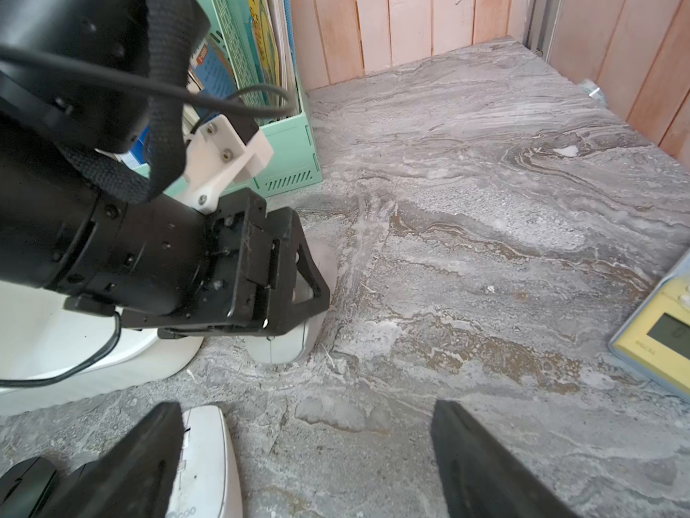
Operator: How close are the fingertips to the white mouse seen at 207,488, distance-wise?
1. 9.2 cm
2. 5.2 cm
3. 16.4 cm
4. 2.9 cm
Robot: 3
